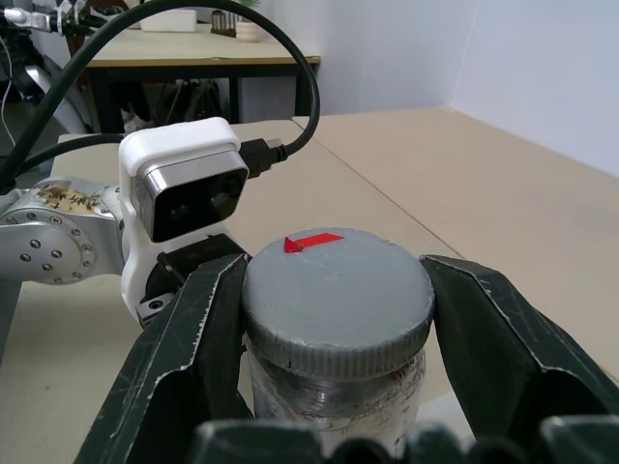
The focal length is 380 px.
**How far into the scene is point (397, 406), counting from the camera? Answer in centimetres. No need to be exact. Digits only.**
9

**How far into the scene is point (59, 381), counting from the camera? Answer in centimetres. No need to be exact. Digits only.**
25

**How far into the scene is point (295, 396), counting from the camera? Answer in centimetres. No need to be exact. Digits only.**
9

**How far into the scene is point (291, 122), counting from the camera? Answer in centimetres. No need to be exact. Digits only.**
76

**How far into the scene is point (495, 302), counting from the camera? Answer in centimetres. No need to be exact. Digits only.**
7

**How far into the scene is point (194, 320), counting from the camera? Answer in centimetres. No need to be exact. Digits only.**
7

